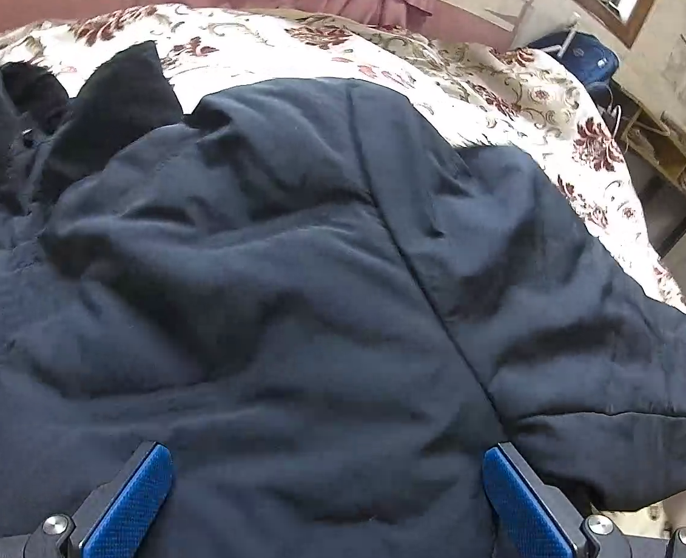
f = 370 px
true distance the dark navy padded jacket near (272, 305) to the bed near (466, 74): 94.3 cm.
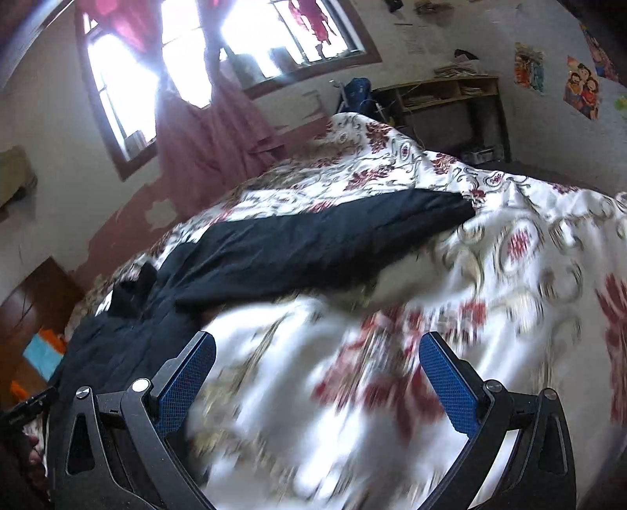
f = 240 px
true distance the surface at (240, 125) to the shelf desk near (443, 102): 109.4 cm.
